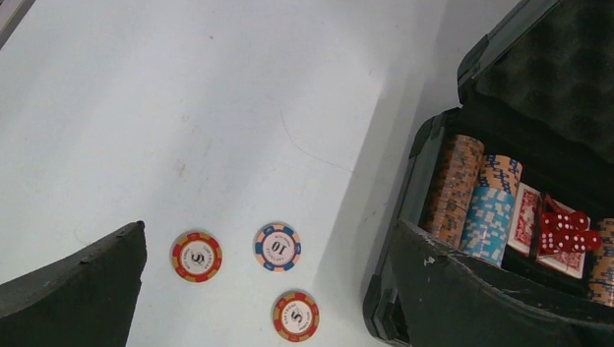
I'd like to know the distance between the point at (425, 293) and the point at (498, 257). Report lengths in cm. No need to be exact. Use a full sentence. The vector from the point at (425, 293) to the point at (498, 257) has a length of 30 cm.
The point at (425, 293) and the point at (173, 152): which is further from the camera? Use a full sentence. Comparing the point at (173, 152) and the point at (425, 293), the more distant object is the point at (173, 152).
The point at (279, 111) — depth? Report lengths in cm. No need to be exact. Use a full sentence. The point at (279, 111) appears at a camera distance of 39 cm.
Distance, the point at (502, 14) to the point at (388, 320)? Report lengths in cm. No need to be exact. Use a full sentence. Measured in 3D, the distance from the point at (502, 14) to the point at (388, 320) is 39 cm.
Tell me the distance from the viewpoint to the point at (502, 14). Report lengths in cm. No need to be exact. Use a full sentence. The z-distance from the camera to the point at (502, 14) is 51 cm.
